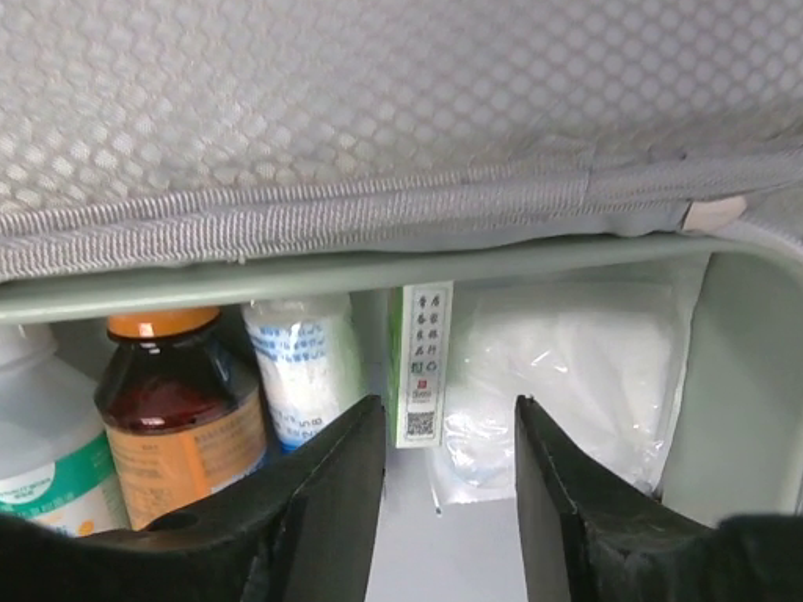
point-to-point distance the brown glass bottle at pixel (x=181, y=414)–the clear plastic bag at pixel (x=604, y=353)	0.126 m
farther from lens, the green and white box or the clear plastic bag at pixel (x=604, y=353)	The clear plastic bag
